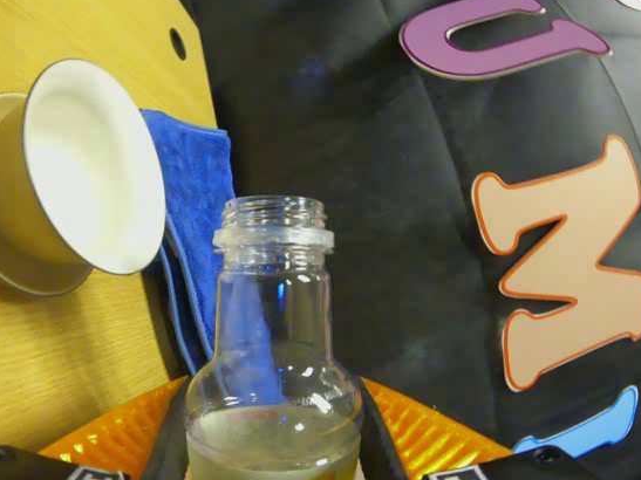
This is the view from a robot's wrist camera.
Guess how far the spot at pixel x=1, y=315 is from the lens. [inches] Roughly 4.1 inches
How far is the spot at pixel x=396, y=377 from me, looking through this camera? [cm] Roughly 50.0 centimeters
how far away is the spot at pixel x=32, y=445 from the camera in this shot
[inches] Roughly 3.7 inches
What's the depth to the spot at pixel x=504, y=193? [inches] Roughly 19.3 inches
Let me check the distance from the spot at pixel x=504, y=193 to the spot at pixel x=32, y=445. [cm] Roughly 57.2 centimeters
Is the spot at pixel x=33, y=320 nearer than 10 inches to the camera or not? Yes
